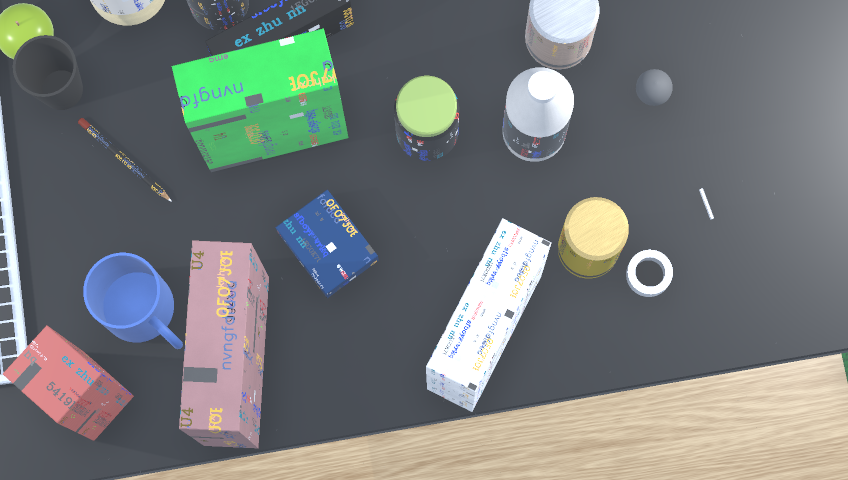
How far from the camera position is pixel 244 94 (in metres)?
1.95

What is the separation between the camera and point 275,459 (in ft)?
9.19

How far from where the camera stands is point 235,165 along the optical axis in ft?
7.09

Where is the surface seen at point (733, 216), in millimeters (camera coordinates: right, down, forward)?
(336, -25, 2151)

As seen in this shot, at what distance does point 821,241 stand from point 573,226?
30.2 centimetres

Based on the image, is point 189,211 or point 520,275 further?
point 189,211

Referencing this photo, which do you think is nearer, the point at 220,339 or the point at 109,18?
the point at 220,339

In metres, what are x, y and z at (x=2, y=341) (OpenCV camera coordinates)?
(-0.450, 0.108, 2.115)

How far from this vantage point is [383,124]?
2.17 m

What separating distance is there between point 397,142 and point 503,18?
0.600ft

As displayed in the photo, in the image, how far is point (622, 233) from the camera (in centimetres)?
202.4

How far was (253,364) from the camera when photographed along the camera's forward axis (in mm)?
2016

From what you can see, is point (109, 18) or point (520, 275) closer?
point (520, 275)

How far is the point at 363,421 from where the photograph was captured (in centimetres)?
211.3

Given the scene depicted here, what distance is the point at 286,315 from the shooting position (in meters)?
2.13

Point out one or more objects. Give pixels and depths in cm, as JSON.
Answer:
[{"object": "cup", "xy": [48, 71], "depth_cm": 217.4}, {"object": "can", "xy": [561, 31], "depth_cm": 207.6}]

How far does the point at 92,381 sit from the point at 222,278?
160 millimetres

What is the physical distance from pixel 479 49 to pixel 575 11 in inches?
5.83
